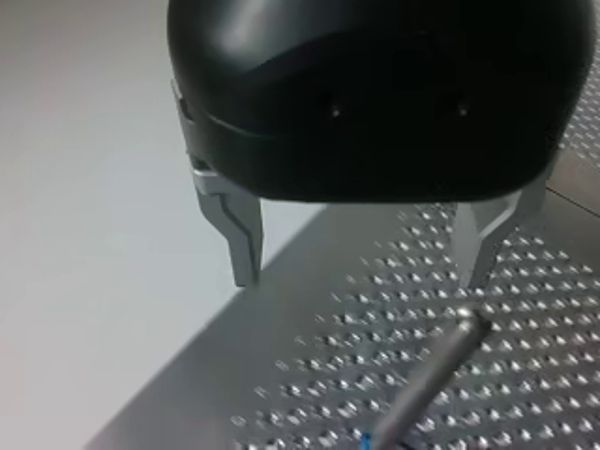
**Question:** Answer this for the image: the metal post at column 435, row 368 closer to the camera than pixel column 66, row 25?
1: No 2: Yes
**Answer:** 2

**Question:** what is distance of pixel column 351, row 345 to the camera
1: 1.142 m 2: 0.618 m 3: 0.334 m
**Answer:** 3

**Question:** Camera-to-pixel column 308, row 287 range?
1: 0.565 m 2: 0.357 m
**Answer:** 2

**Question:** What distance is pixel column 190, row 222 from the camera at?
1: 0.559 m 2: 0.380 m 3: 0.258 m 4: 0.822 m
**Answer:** 2

